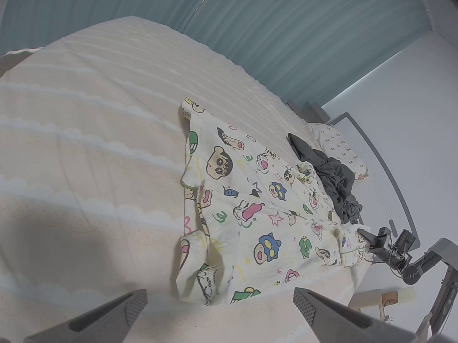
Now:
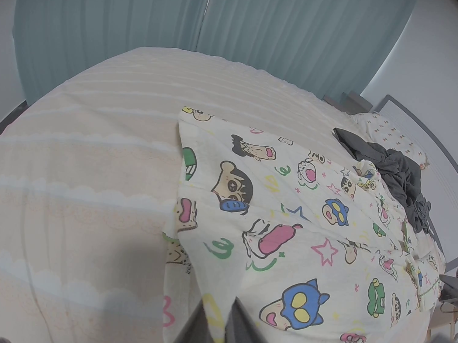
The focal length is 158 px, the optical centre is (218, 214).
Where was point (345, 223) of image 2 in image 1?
[283, 198]
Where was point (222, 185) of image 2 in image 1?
[213, 160]
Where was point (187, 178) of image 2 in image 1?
[191, 152]
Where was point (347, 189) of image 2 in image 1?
[287, 179]
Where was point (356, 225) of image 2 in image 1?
[290, 202]
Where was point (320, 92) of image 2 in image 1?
[286, 97]
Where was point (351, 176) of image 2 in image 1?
[293, 170]
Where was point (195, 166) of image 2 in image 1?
[196, 145]
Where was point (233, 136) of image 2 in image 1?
[217, 128]
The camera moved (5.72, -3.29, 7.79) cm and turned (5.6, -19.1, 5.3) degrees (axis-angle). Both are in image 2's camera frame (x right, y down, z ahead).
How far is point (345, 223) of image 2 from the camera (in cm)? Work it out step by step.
Same point in image 1: (283, 198)
Lens distortion: too large to triangulate
Estimated depth ≈ 17.6 cm
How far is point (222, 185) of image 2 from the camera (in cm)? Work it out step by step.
Same point in image 1: (213, 160)
Lens distortion: small
Without the rotation = (213, 160) rotated by (-5.6, 19.1, -5.3) degrees = (262, 173)
Shift in x = 262 - 222 = 40 px
Pixels from centre = 262 - 218 = 44 px
Depth = (focal length * move right - pixels from centre * move ahead) / shift = (158 * 5.72 - 44 * 7.79) / 40 = (903.76 - 342.76) / 40 = 561 / 40 = 14.0 cm
